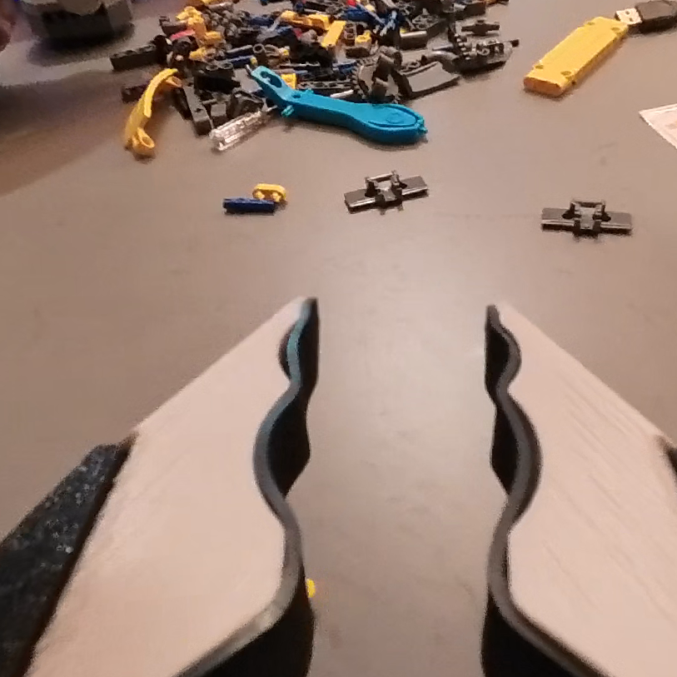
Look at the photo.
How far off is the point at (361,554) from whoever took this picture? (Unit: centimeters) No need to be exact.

It's about 19 cm away.

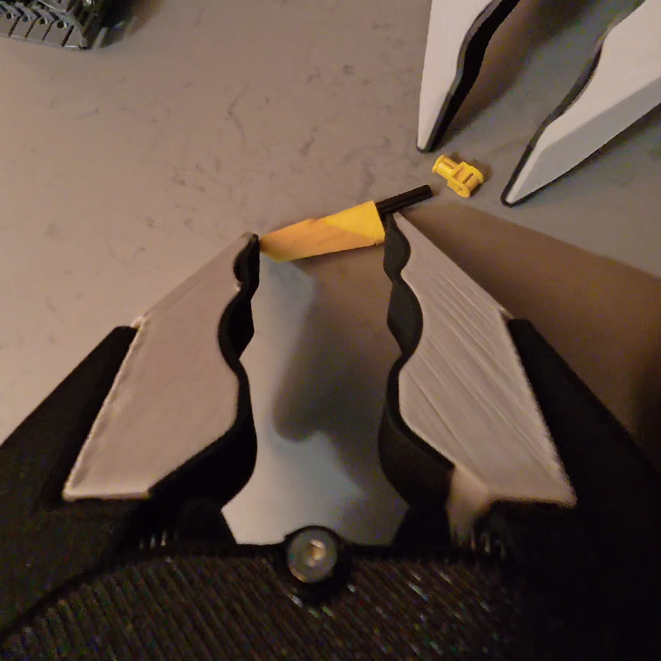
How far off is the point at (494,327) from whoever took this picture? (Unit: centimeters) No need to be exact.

It's about 9 cm away.

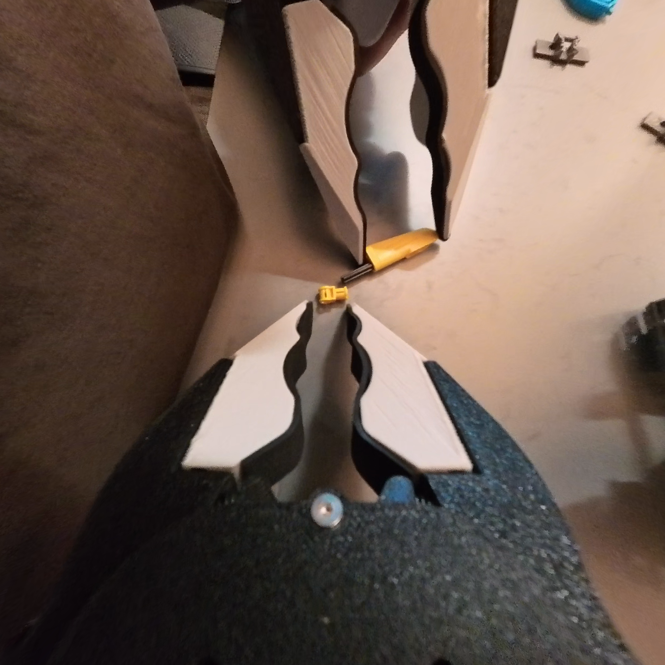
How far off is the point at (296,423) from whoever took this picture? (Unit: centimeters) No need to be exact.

It's about 7 cm away.

